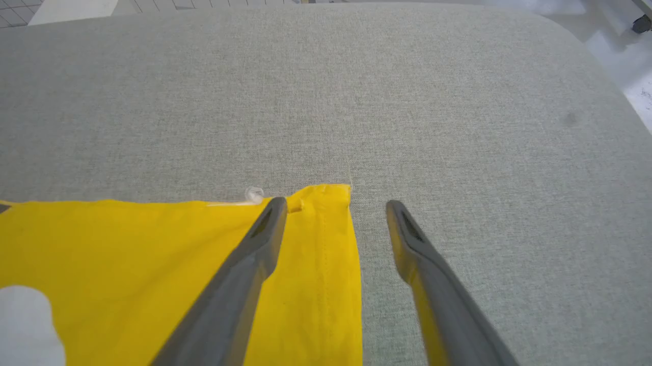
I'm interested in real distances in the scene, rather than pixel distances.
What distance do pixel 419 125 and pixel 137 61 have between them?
0.758 feet

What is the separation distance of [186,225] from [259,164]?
54mm

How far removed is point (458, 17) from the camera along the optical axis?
0.833ft

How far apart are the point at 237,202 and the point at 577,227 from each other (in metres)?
0.216

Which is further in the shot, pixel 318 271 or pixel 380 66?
pixel 380 66

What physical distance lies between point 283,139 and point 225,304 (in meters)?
0.123

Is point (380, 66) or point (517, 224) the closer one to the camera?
point (517, 224)

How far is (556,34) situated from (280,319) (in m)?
0.376

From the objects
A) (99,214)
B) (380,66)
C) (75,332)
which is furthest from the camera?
(380,66)

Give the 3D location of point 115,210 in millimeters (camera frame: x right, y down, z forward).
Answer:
(-121, 16, 141)

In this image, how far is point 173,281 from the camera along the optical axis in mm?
128

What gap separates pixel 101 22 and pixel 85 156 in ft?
0.568

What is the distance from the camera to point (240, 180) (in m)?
0.155

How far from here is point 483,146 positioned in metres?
0.176

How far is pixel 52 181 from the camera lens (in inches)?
5.95

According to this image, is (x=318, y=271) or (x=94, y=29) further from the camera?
(x=94, y=29)

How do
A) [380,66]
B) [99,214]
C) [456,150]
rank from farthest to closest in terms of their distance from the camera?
[380,66]
[456,150]
[99,214]

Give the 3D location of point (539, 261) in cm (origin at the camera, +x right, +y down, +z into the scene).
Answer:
(12.7, 4.7, 14.5)

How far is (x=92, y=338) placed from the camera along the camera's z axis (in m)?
0.116

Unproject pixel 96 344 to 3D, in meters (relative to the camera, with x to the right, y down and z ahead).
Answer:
(-0.112, 0.079, 0.116)

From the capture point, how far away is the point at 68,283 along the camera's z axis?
0.411ft

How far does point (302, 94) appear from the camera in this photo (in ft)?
0.617

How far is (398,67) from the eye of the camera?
207 mm
